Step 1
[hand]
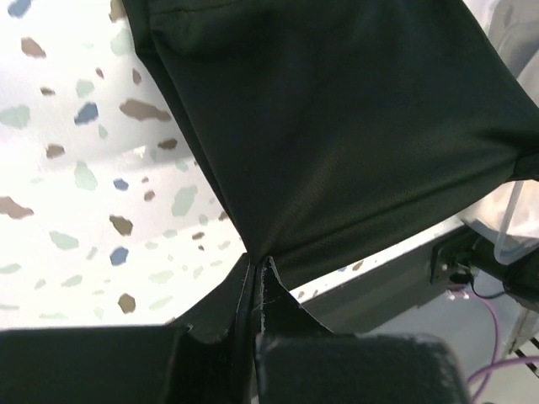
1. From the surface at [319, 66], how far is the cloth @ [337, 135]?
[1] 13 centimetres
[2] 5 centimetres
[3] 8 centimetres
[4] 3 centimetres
2
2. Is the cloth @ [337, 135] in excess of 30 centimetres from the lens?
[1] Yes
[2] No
2
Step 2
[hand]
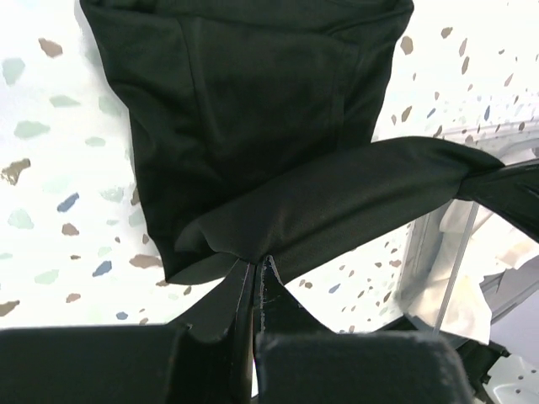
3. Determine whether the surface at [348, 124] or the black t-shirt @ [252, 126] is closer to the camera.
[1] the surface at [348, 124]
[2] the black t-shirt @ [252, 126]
2
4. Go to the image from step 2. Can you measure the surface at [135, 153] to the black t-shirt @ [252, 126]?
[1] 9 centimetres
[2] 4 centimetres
1
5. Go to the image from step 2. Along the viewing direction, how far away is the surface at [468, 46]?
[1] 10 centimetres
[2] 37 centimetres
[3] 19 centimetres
2
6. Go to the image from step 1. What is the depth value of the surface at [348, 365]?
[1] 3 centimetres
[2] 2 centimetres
1
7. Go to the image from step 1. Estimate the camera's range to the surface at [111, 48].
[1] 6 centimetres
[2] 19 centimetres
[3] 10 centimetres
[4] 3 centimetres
2
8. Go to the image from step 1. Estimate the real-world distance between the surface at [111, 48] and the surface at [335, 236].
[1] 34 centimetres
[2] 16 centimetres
2
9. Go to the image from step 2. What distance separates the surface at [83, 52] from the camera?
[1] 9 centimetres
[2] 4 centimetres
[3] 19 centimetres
3
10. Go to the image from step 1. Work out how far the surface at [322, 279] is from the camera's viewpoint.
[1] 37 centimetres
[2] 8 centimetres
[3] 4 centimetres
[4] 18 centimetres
1
